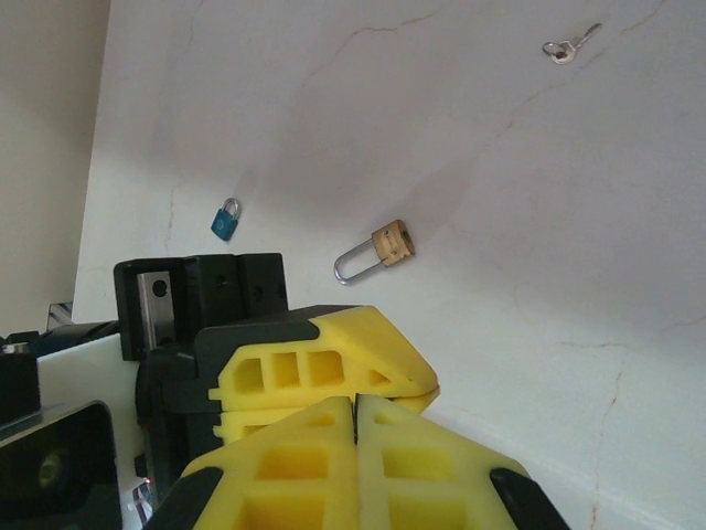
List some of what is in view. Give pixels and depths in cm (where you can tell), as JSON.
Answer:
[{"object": "pale table", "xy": [530, 199], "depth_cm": 28.9}, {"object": "small brass padlock", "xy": [392, 244], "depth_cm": 33.2}, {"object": "tiny blue padlock", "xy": [226, 224], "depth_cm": 43.6}, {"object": "ring", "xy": [563, 46]}]

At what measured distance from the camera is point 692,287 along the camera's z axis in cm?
24.3

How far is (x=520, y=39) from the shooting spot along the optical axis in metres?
0.29

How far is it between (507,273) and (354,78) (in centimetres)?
20.2

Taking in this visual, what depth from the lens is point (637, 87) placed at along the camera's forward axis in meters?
0.26

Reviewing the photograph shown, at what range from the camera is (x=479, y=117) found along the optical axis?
0.31 metres

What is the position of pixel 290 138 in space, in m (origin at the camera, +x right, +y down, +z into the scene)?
(-0.055, -0.117, 0.400)

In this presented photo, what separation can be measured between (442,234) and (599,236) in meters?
0.10

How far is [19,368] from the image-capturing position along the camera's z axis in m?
0.10

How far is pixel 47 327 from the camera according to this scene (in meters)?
0.67

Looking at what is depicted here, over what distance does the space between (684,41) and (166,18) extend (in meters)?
0.50

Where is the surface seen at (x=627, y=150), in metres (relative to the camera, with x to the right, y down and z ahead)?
(0.166, -0.069, 0.258)

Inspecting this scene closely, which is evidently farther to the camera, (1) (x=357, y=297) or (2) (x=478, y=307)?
(1) (x=357, y=297)

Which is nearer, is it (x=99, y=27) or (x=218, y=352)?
(x=218, y=352)

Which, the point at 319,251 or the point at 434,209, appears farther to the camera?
the point at 319,251

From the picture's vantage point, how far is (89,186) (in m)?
0.60

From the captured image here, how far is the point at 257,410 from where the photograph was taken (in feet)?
0.42

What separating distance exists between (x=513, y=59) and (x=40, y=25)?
1.913ft
